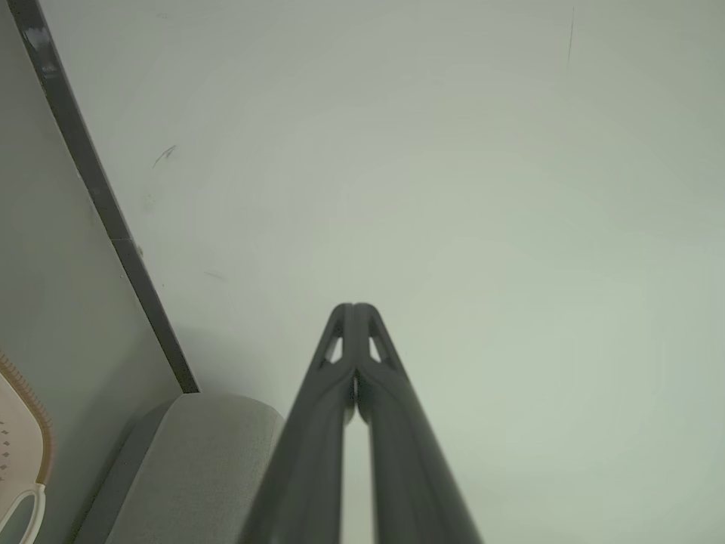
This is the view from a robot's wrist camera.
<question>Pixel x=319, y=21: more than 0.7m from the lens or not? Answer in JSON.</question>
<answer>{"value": false}</answer>
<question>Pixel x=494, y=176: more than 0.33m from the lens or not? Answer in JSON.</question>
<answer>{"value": true}</answer>
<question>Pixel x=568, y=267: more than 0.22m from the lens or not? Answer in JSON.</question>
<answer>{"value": true}</answer>
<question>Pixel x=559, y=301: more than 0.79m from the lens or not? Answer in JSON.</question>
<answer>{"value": false}</answer>
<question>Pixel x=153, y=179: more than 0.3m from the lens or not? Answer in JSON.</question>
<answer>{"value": true}</answer>
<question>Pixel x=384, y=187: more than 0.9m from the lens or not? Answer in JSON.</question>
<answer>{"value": false}</answer>
